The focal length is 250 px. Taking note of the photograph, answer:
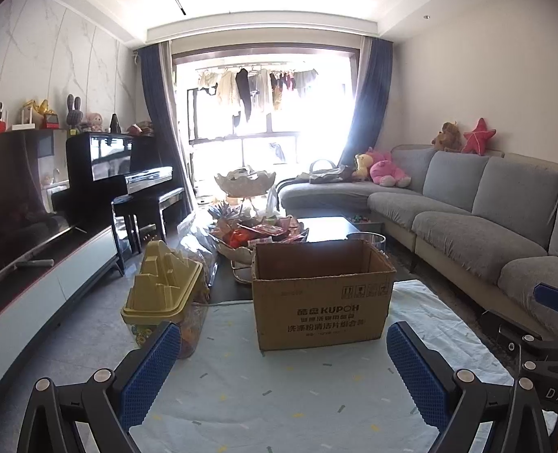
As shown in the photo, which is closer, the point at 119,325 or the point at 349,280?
the point at 349,280

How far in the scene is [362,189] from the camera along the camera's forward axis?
206.6 centimetres

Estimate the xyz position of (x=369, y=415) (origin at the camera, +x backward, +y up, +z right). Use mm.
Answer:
(-256, -258, 126)

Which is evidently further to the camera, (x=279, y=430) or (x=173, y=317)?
(x=173, y=317)

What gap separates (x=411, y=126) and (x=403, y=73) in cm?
73.3

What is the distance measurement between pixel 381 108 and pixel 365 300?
9.813 feet

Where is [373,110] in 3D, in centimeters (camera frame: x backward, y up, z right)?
(-264.8, 143.2, 112.7)

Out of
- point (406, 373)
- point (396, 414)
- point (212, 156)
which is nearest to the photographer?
point (406, 373)

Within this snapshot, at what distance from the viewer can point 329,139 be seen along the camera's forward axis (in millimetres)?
3784

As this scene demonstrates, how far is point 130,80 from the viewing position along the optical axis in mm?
2223

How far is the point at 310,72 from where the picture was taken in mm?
3074

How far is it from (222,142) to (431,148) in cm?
333.3

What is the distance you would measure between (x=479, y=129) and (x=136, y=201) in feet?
9.782

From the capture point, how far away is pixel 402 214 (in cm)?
149.0

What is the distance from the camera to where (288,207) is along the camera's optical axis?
212.7 cm

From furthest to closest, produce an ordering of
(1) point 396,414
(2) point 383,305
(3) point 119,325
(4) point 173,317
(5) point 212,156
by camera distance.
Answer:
(5) point 212,156, (3) point 119,325, (2) point 383,305, (4) point 173,317, (1) point 396,414

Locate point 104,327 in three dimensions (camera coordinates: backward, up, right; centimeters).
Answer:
(-102.1, -51.1, -94.5)

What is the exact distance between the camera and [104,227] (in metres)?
1.413

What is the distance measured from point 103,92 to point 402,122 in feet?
11.009

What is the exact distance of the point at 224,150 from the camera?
4.249m

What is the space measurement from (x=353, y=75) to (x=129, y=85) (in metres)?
2.760

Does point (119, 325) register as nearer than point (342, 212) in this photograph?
Yes

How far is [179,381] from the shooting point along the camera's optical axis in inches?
12.86
